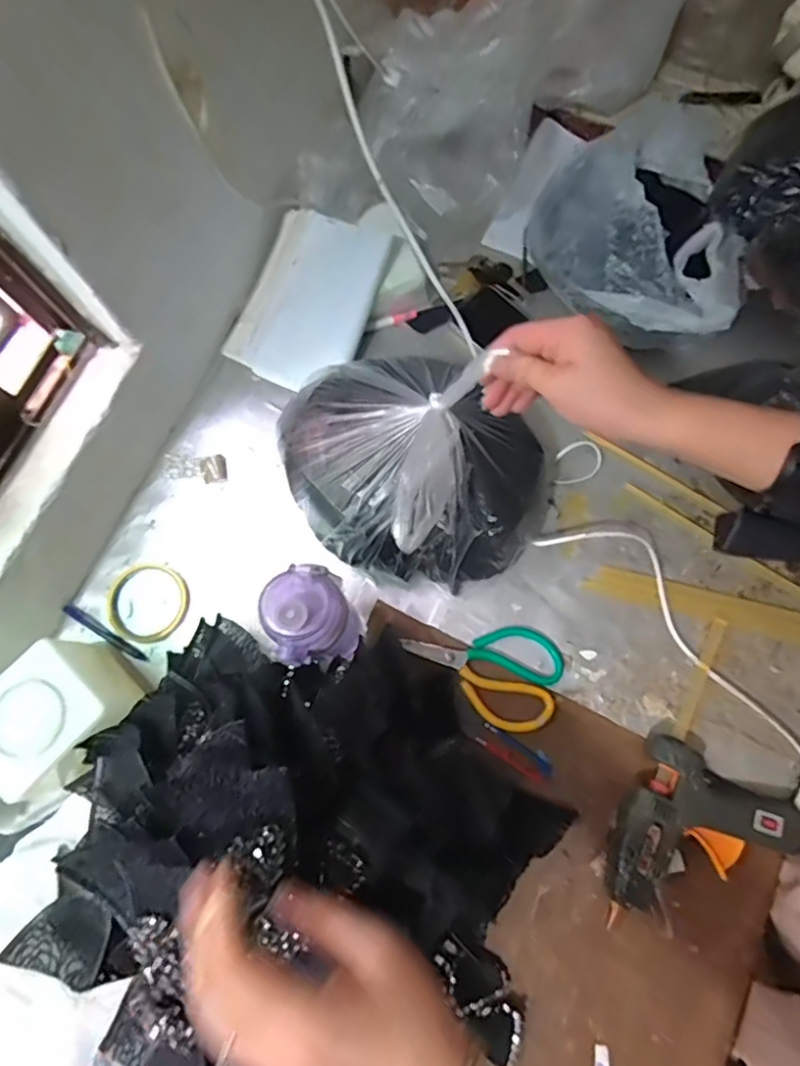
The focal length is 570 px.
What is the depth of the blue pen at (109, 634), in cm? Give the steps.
Edge pixels: (64, 606), (146, 661)
Real size across the line of sight: about 11.2 cm
Size in the image = sqrt((146 - 64)^2 + (661 - 606)^2) = 99 px
Distance from the camera = focal length * real size / size in the image = 570 * 11.2 / 99 = 64.5 cm
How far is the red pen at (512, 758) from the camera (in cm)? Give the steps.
Edge pixels: (479, 735), (545, 778)
Real size across the line of sight: about 8.2 cm
Size in the image = sqrt((545 - 479)^2 + (778 - 735)^2) = 79 px
Distance from the camera = focal length * real size / size in the image = 570 * 8.2 / 79 = 59.2 cm
